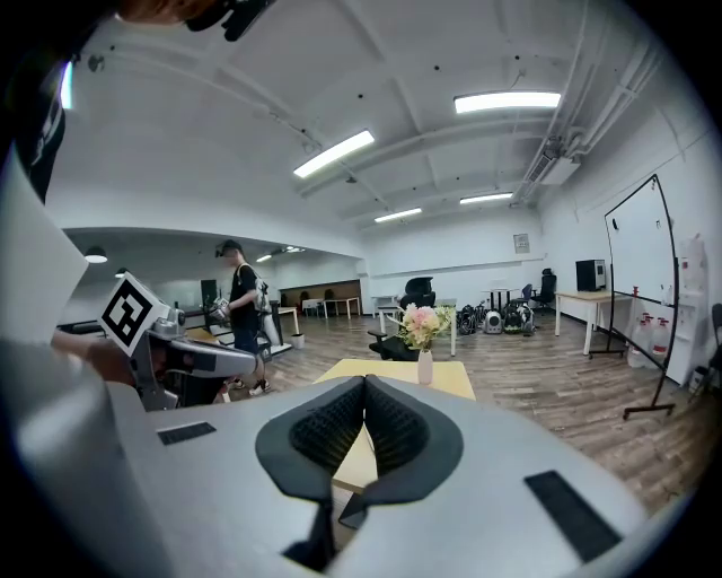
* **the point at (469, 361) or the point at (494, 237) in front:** The point at (469, 361)
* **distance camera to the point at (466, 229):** 4.84 m
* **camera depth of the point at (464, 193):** 3.94 m
